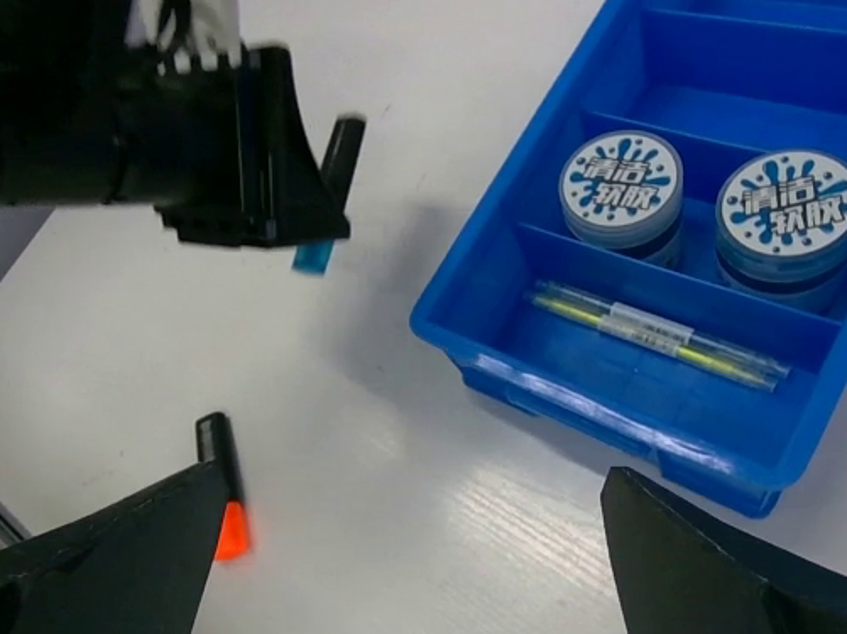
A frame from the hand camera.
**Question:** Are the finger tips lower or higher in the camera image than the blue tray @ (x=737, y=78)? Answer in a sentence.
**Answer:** In the camera image, the finger tips appear lower than the blue tray @ (x=737, y=78).

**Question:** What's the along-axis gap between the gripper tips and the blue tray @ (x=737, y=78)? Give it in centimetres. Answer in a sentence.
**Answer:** The blue tray @ (x=737, y=78) lies ahead of the gripper tips, along the gripper axis, by 33.7cm.

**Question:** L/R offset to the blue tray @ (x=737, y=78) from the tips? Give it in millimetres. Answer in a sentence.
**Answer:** The arm's lateral step to align the jaws with the blue tray @ (x=737, y=78) is 193mm right.

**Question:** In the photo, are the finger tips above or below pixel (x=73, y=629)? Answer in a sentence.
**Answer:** In the photo, the finger tips are above pixel (x=73, y=629).

